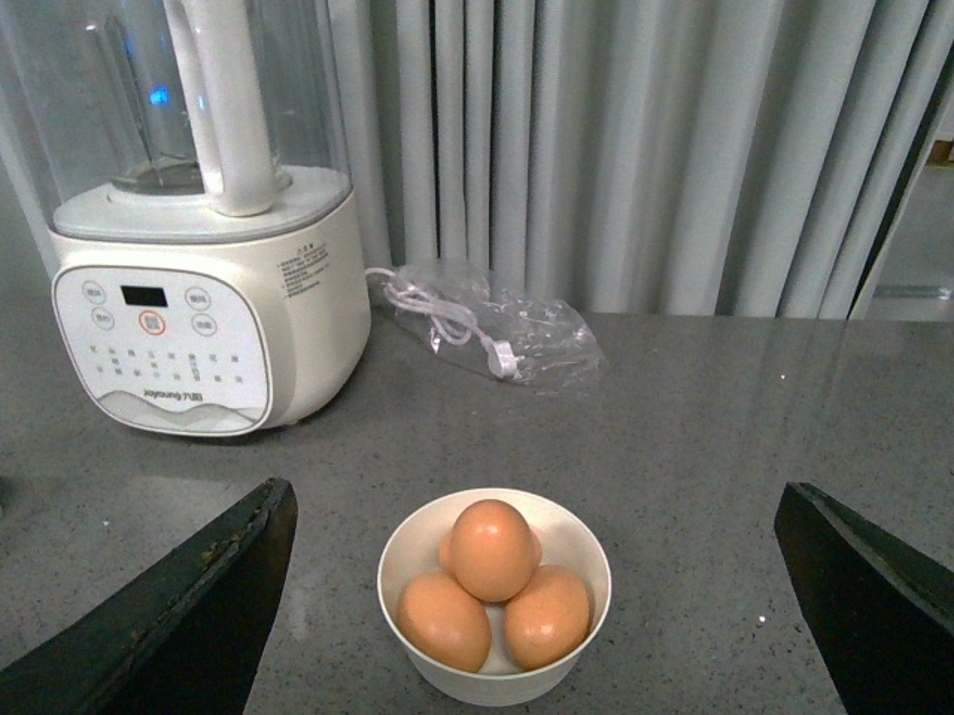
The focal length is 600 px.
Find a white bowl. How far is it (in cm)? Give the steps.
Pixel: (571, 547)
Edge pixels: (436, 499), (558, 681)
Span in pixels = √((558 - 436)² + (681 - 499)²) = 219 px
Real span ≈ 11.7 cm
Distance = focal length · real span / span in pixels = 600 · 11.7 / 219 = 32.1 cm
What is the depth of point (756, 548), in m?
0.376
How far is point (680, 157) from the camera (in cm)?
62.2
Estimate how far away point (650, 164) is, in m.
0.607
